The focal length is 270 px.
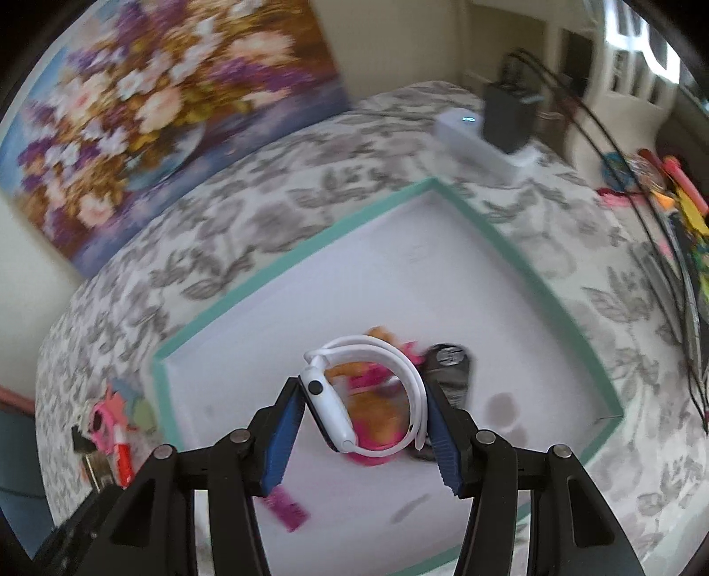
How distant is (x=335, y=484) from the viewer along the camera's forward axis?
0.155 metres

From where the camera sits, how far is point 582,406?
5.34 inches

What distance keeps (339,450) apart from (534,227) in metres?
0.231

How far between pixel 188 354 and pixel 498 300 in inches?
10.44

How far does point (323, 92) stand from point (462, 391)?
0.395 metres

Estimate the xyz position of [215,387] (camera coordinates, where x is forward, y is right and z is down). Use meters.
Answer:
(0.199, -0.120, 0.063)

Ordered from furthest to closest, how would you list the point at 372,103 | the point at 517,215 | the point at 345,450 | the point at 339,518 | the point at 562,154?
the point at 372,103
the point at 562,154
the point at 517,215
the point at 339,518
the point at 345,450

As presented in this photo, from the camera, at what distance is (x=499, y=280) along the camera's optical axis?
0.602 ft

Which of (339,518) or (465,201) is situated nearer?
(339,518)

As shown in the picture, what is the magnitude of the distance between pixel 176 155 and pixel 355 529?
477 mm

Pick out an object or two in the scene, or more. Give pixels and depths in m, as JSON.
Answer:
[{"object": "white smartwatch", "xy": [330, 408], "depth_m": 0.103}]

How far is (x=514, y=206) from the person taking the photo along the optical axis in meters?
0.208

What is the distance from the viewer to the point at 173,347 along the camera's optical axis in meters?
0.199

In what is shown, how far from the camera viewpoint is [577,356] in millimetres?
139

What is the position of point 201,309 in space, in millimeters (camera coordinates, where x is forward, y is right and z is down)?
(234, -154, -3)

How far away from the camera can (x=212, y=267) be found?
25.3 cm

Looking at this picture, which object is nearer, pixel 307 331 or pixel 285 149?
pixel 307 331

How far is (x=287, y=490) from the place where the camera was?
158 mm
